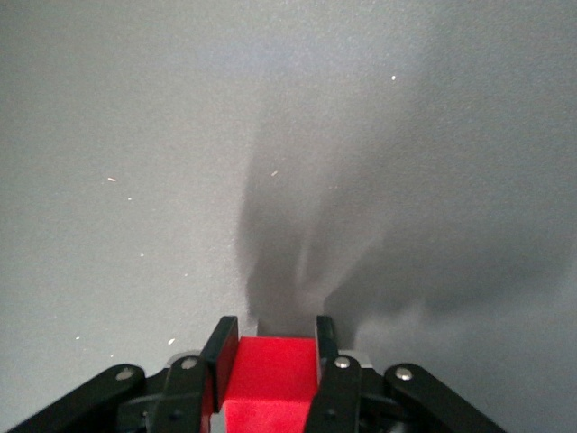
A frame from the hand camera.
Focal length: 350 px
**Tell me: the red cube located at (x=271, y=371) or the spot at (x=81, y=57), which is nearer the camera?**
red cube located at (x=271, y=371)

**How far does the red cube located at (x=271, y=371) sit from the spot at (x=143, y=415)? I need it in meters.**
0.048

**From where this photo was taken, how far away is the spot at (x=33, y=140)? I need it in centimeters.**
17.2

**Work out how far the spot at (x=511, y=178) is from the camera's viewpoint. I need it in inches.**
5.4

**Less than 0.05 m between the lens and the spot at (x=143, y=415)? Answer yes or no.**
no

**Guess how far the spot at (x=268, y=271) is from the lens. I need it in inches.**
6.4

